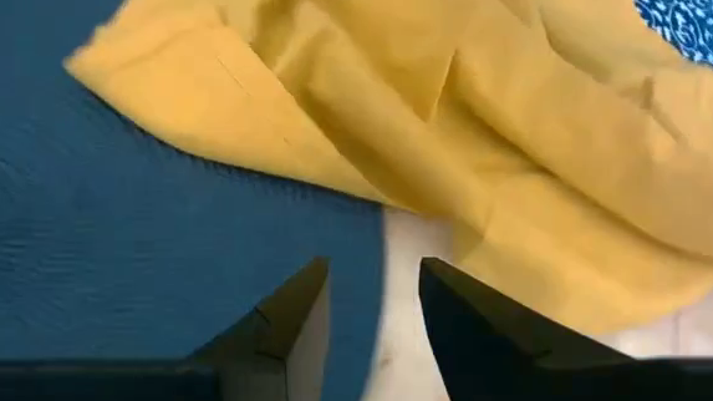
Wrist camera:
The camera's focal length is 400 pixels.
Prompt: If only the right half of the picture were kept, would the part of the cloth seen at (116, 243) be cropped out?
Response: yes

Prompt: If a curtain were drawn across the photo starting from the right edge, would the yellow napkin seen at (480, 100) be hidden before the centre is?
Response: yes

